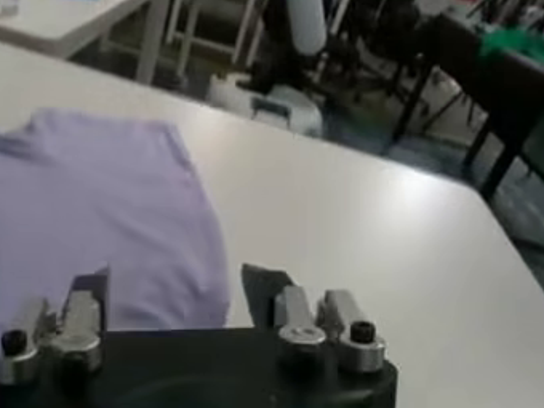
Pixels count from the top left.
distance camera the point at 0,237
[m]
roughly 0.344 metres
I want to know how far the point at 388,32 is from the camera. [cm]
roughly 371.5 centimetres
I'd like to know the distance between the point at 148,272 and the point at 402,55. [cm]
roughly 366.5 centimetres
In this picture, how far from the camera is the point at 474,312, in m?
roughly 0.464 metres
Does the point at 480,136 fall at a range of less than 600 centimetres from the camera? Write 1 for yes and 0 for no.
1
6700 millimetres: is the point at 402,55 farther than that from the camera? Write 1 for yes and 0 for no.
0
